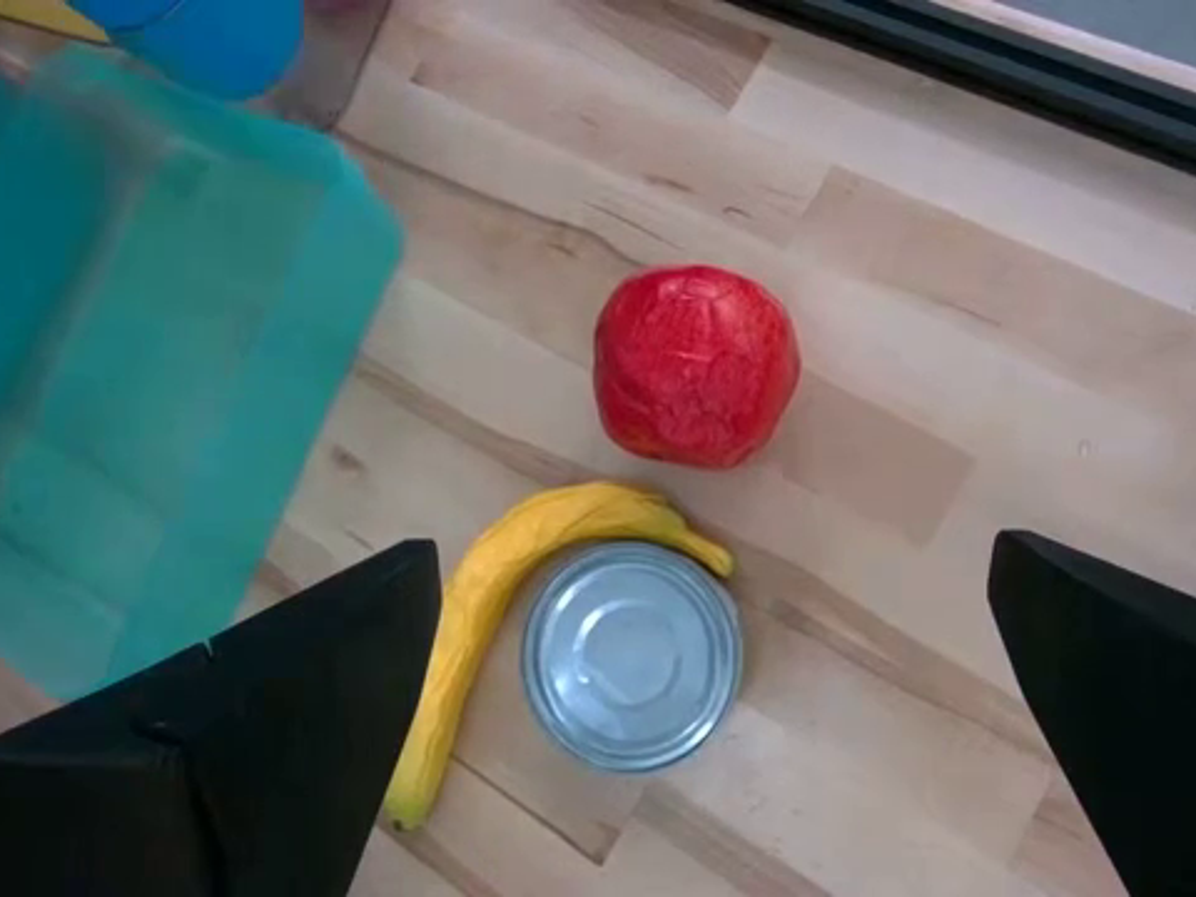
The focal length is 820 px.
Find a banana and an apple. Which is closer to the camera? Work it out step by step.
Banana: at (489, 624), depth ~ 33.0 cm
Apple: at (696, 367), depth ~ 27.6 cm
Compare the depths: 27.6 < 33.0
Answer: apple
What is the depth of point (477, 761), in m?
0.35
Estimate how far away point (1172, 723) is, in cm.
7.6
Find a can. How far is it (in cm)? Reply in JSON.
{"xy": [631, 656], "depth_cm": 31.1}
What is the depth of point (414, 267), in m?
0.40
